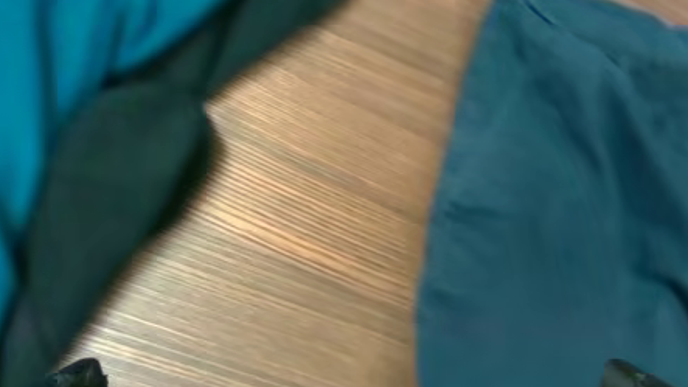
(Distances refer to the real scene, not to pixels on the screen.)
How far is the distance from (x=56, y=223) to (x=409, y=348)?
0.183m

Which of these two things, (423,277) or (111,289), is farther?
(423,277)

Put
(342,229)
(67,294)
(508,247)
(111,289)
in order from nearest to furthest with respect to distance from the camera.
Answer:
(67,294), (111,289), (342,229), (508,247)

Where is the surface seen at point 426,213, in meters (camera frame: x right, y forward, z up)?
(0.049, 0.296, -0.012)

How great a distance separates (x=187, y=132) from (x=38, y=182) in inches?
2.59

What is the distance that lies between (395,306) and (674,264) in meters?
0.200

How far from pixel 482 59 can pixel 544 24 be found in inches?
2.10

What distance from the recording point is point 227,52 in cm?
27.9

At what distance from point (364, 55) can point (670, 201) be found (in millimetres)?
232

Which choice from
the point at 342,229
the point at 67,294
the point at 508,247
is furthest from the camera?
the point at 508,247

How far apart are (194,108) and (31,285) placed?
0.106 meters

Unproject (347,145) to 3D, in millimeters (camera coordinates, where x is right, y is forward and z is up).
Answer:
(2, 295, 28)

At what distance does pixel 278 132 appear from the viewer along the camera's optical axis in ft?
0.941

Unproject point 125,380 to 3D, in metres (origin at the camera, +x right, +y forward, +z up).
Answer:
(-0.103, 0.236, -0.088)

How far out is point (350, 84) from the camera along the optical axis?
1.004 feet

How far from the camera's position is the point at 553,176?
322mm

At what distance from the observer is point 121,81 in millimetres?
252

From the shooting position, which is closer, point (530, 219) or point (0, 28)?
point (0, 28)

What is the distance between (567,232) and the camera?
314 millimetres

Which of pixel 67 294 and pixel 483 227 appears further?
pixel 483 227

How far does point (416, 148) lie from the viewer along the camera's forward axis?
30.6 cm

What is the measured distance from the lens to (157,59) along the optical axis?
263 mm

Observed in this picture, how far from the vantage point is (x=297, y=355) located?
0.846 feet
